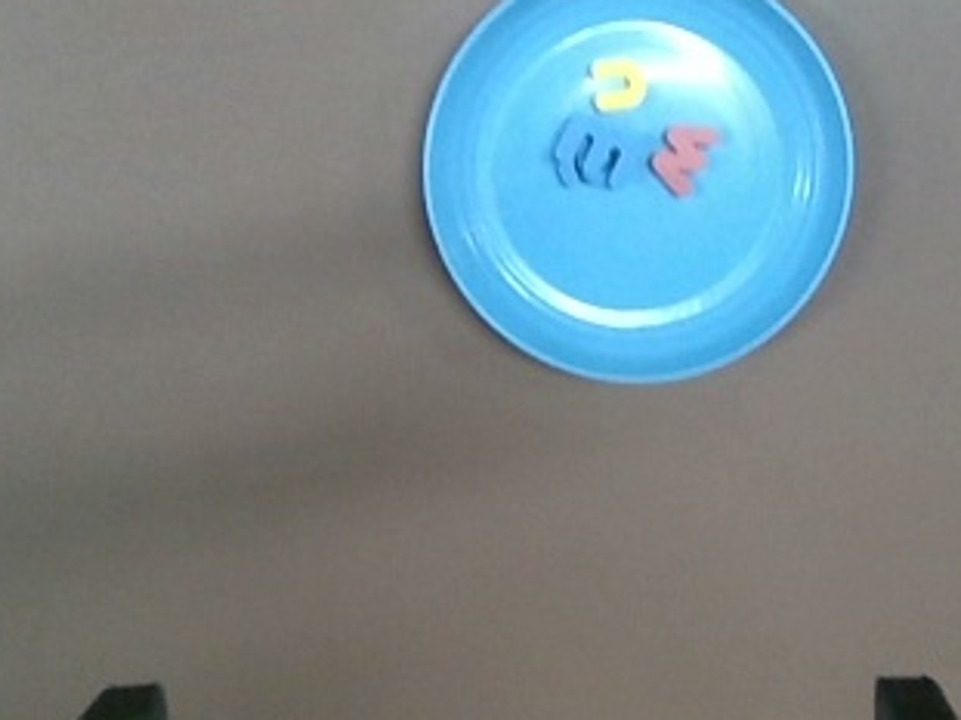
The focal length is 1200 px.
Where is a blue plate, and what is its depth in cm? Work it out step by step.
Location: (638, 165)
Opposite edges: (424, 168), (851, 168)
Size in the image = 851 - 424 = 427 px
Real size: about 19.7 cm
Depth = focal length * real size / size in the image = 1200 * 19.7 / 427 = 55.4 cm
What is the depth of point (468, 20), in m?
0.56
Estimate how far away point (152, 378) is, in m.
0.58
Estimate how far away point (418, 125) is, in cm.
56.5
